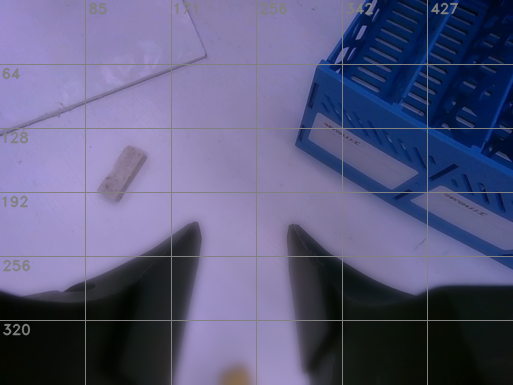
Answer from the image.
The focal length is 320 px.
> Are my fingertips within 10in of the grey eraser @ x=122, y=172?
yes
